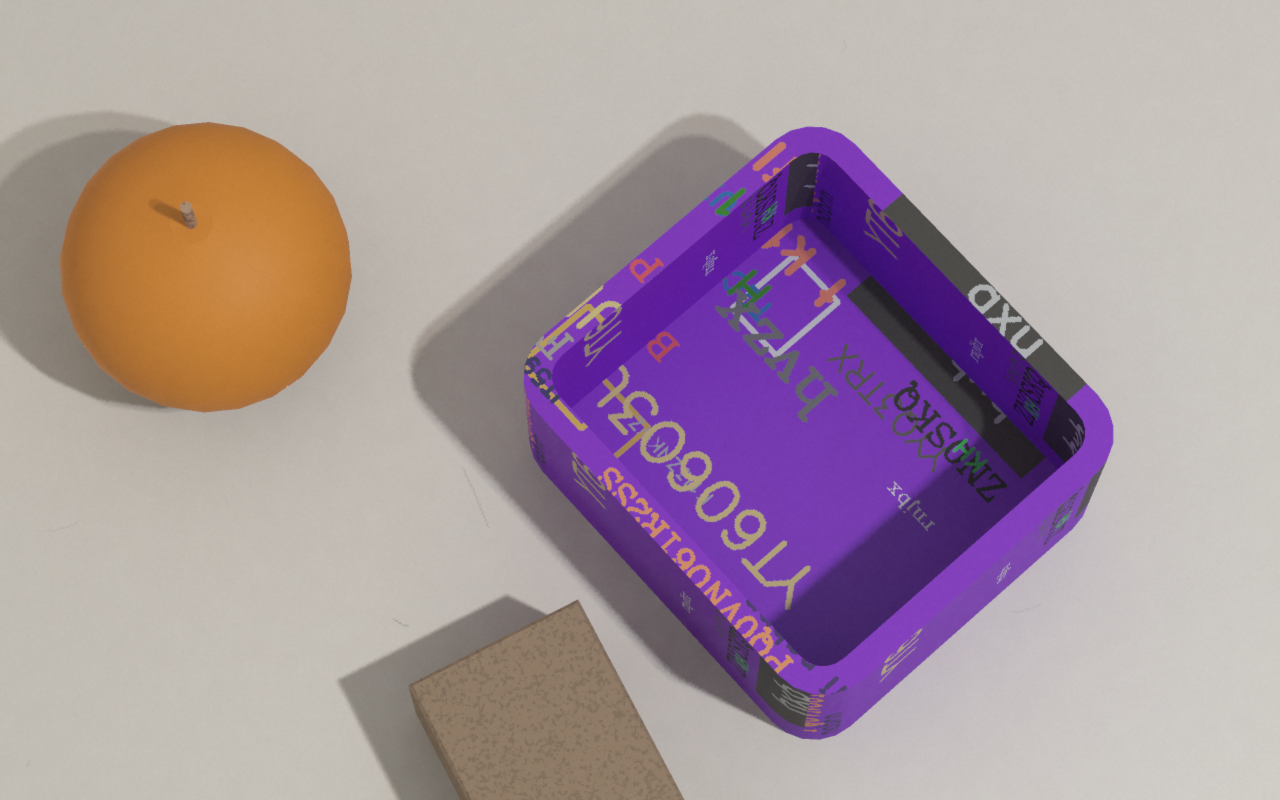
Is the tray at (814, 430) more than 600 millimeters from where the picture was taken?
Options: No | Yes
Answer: Yes
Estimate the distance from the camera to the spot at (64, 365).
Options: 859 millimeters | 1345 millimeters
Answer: 859 millimeters
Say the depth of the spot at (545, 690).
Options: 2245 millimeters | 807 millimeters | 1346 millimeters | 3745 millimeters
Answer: 807 millimeters
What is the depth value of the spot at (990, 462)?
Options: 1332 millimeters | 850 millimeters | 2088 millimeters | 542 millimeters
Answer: 850 millimeters
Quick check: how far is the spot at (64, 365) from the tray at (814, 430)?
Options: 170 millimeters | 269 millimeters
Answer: 170 millimeters
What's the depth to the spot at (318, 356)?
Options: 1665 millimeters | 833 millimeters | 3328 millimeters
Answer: 833 millimeters
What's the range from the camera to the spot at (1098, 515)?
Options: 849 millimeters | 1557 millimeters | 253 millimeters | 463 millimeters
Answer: 849 millimeters
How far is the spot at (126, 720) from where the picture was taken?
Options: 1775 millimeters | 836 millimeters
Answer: 836 millimeters
